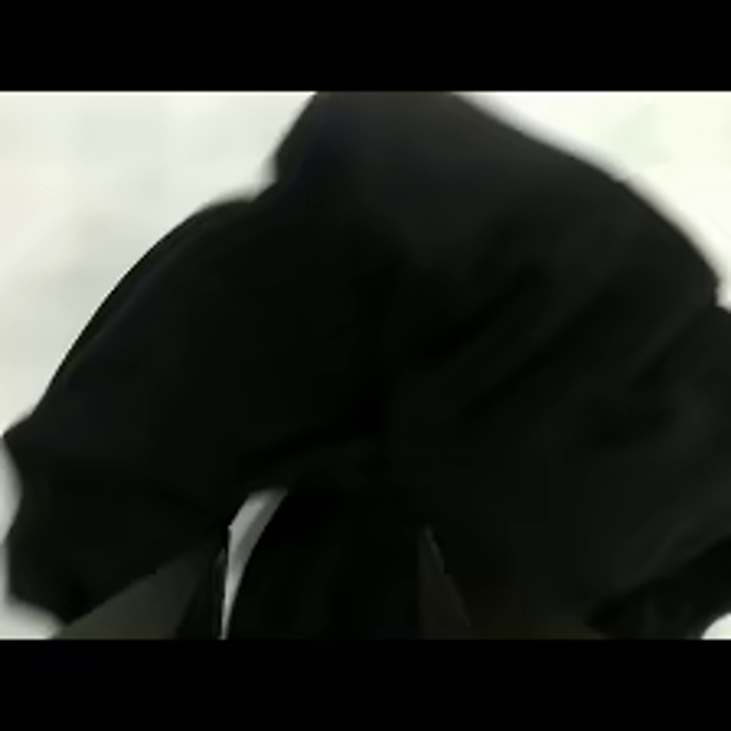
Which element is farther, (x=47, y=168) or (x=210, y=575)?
(x=47, y=168)

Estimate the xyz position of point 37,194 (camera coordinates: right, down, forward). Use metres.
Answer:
(-0.124, -0.094, 0.332)

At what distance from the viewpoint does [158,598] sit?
14.6cm

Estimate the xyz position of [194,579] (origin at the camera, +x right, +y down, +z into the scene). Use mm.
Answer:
(-26, 37, 158)

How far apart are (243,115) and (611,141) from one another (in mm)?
189

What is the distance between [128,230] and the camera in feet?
1.104

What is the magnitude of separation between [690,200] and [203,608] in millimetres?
345

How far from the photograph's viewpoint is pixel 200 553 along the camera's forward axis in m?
0.174

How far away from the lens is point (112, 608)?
0.141 metres

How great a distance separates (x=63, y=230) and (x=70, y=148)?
0.039m

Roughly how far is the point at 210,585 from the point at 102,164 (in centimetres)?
23.9

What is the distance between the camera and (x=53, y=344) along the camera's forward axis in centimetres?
32.2

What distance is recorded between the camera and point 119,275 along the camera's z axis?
1.087 ft

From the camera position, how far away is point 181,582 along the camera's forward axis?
0.156m

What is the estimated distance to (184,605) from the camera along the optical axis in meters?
0.147

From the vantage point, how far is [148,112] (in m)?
0.348

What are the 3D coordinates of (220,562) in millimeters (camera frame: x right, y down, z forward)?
(-23, 37, 176)

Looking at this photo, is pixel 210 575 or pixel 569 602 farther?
pixel 569 602

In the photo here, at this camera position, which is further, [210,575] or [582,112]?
[582,112]

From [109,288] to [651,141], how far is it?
28.4 centimetres

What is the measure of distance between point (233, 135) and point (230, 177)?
0.021 m
